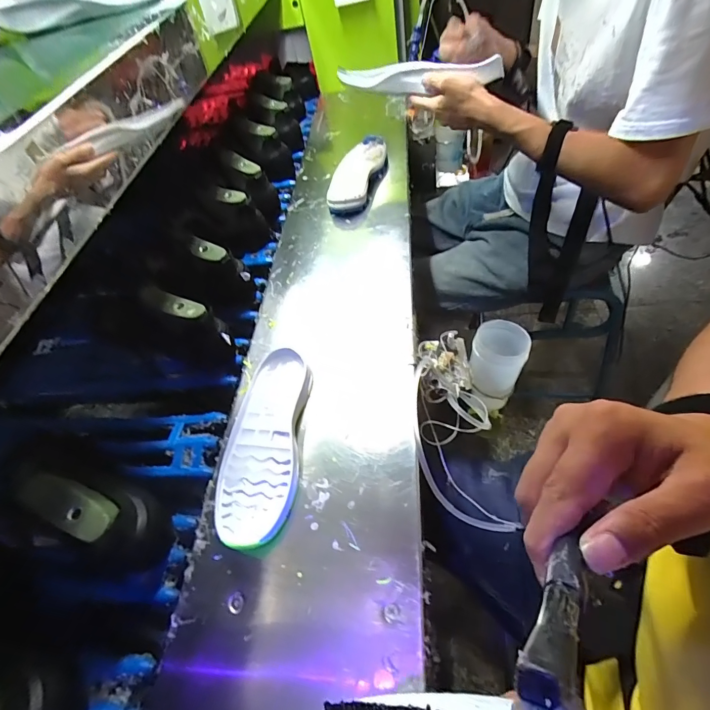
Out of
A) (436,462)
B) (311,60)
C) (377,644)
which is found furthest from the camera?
(311,60)

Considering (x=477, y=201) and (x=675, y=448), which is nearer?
(x=675, y=448)

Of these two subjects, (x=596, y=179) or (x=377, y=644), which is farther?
(x=596, y=179)

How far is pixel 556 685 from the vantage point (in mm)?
121

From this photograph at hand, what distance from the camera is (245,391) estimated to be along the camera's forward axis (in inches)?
21.25

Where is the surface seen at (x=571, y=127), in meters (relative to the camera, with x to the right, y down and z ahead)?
(0.288, -0.303, 0.529)

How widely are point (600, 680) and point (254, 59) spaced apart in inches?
56.72

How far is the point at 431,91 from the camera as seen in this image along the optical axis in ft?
2.006

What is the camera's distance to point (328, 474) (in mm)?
446

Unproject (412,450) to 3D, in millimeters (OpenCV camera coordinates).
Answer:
(64, 106, 445)

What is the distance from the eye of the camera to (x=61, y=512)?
15.51 inches

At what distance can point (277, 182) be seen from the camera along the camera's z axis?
0.940 m

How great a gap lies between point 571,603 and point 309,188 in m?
0.821

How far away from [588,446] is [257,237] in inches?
27.97

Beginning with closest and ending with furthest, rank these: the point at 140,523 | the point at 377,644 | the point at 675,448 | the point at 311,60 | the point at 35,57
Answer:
the point at 675,448 < the point at 377,644 < the point at 140,523 < the point at 35,57 < the point at 311,60

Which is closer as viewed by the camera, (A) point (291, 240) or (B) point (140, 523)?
(B) point (140, 523)

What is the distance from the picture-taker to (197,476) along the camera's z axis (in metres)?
0.521

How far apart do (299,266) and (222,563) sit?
1.528 ft

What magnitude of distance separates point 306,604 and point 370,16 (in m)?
1.245

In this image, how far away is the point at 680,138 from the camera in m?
0.462

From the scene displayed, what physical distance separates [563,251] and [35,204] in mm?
970

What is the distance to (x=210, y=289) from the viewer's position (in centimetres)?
70.4

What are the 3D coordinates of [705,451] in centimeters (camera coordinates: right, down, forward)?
(16.6, 4.6, 18.9)
